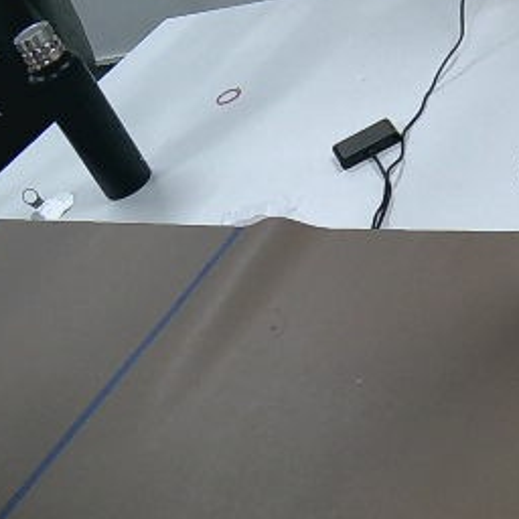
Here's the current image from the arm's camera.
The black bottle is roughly 66 millimetres across.
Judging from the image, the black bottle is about 229 millimetres long.
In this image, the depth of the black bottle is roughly 1138 millimetres.
